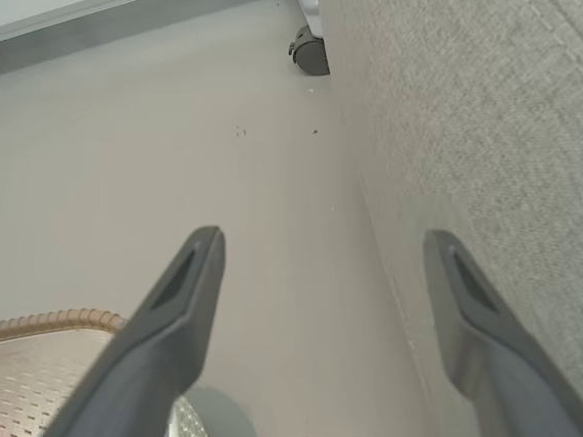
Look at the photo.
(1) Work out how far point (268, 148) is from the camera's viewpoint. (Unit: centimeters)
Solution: Approx. 56.0 centimeters
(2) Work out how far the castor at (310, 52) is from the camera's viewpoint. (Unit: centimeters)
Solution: Approx. 59.4 centimeters
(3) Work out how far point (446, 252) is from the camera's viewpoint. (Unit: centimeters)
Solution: Approx. 9.9 centimeters
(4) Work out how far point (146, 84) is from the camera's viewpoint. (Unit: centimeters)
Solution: Approx. 66.9 centimeters
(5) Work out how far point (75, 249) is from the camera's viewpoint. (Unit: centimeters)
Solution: Approx. 53.6 centimeters
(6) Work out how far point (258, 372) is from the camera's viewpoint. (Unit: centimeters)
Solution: Approx. 42.1 centimeters
